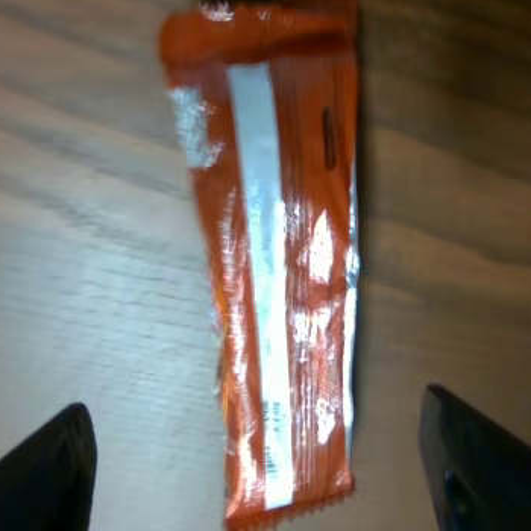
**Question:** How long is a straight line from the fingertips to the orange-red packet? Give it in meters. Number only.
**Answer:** 0.085

